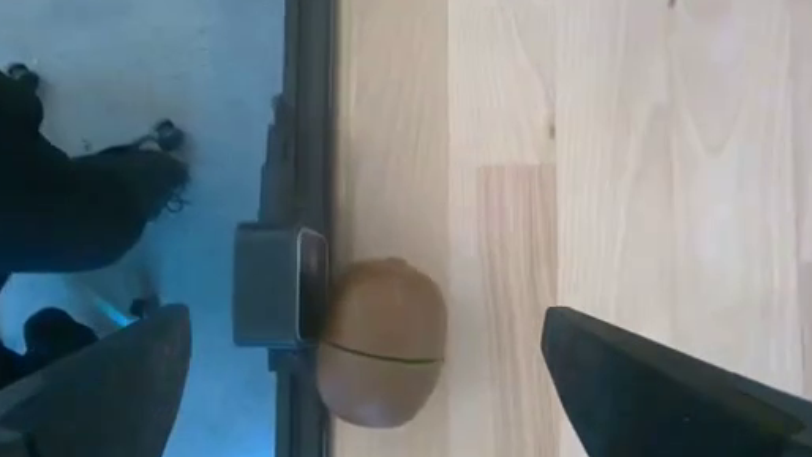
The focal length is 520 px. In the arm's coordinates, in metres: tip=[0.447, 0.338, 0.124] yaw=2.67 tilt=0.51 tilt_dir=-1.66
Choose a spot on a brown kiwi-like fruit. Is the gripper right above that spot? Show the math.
Brown kiwi-like fruit: at (386, 323)
Going straight down, the gripper lands at: (403, 325)
Error right in the image ≈ -0.006 m
Error up in the image ≈ 0.000 m
Image right, in the arm's axes = (cos(yaw), sin(yaw)) = (cos(2.67), sin(2.67)) = (-0.891, 0.454)
Image up, in the arm's axes = (-sin(yaw), cos(yaw)) = (-0.454, -0.891)
Move = error right × image right + error up × image up = -0.006 × (-0.891, 0.454) + 0.000 × (-0.454, -0.891) = (0.005, -0.003) m
Goal = tip + move = (0.447, 0.338) + (0.005, -0.003) = (0.452, 0.335) m
Length of the move = √(0.005² + (-0.003)²) = 0.006 m
Lined up (within 0.02 m)? 0.006 < 0.02, so yes
